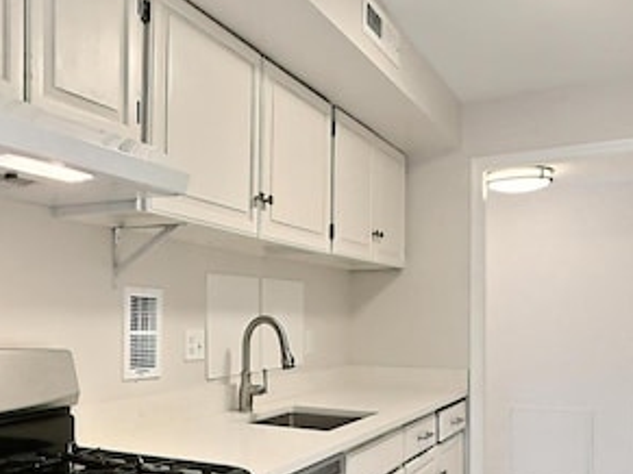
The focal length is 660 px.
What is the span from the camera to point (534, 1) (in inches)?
100

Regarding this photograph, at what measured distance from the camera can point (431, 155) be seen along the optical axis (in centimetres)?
364

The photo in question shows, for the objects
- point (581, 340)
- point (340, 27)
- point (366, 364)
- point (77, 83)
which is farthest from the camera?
point (581, 340)

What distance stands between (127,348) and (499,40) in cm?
193

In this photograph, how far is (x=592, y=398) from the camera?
14.0 feet

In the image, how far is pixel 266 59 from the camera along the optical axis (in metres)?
2.28

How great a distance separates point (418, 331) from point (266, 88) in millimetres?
1747

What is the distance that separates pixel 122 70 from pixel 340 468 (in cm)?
122

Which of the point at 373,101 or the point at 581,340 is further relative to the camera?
the point at 581,340

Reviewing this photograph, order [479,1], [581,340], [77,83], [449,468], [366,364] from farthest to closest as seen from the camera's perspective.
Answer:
1. [581,340]
2. [366,364]
3. [449,468]
4. [479,1]
5. [77,83]

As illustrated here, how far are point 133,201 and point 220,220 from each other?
0.40 meters

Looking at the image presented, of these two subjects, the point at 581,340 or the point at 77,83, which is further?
the point at 581,340

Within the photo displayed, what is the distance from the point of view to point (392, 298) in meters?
3.59

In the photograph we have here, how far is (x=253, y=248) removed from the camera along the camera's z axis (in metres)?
2.51

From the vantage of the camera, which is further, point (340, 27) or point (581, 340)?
point (581, 340)

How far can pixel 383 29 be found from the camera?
2492 mm

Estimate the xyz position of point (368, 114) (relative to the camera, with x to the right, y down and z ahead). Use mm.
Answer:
(211, -509, 2953)

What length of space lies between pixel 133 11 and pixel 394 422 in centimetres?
151

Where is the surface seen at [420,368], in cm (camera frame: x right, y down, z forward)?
(54, 70, 348)

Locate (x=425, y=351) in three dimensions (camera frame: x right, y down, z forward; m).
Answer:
(0.56, 0.61, 3.49)

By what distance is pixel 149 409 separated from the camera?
2.02m

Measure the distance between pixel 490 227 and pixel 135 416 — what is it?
3.33m

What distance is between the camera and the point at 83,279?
1857mm
